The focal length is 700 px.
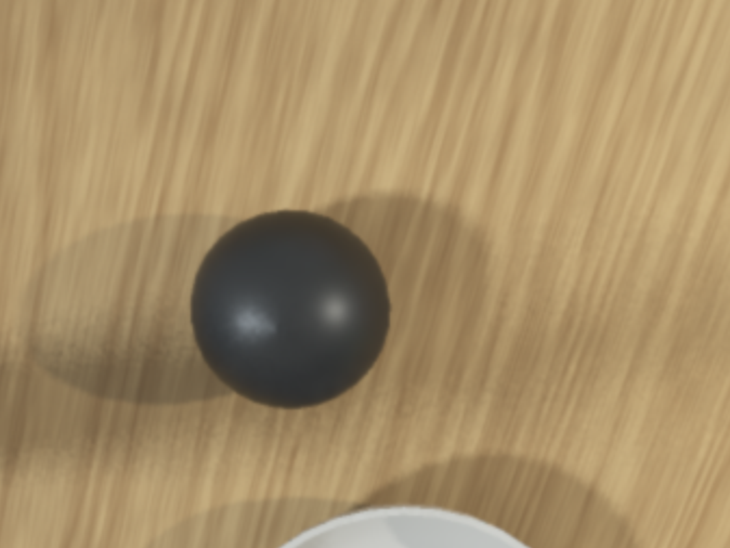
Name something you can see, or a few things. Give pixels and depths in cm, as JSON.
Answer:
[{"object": "ball", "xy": [289, 308], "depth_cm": 22.1}]

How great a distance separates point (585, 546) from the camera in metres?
0.307

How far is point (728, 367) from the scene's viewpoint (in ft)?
0.978

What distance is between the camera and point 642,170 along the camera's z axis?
0.288m

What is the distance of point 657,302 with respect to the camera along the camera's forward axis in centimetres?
29.5

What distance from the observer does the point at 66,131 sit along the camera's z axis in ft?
0.933

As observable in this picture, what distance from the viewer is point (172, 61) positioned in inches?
11.10
